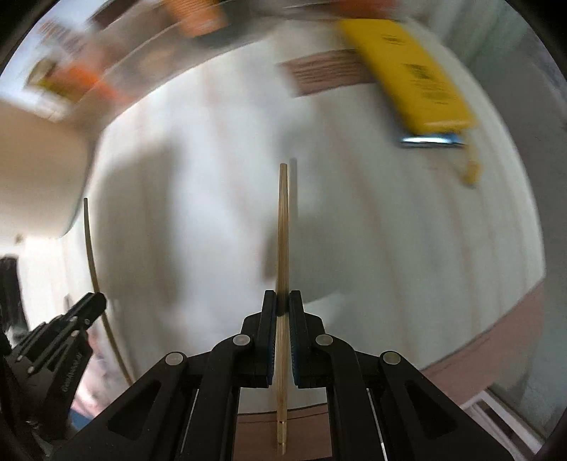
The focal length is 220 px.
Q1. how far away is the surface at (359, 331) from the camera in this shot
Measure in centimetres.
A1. 13.7 centimeters

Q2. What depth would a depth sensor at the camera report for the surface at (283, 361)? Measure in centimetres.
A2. 13.0 centimeters

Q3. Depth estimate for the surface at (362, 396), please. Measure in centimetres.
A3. 4.7 centimeters

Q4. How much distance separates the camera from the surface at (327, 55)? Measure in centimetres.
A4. 14.7 centimeters

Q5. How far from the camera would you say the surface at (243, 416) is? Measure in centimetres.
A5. 14.6 centimeters

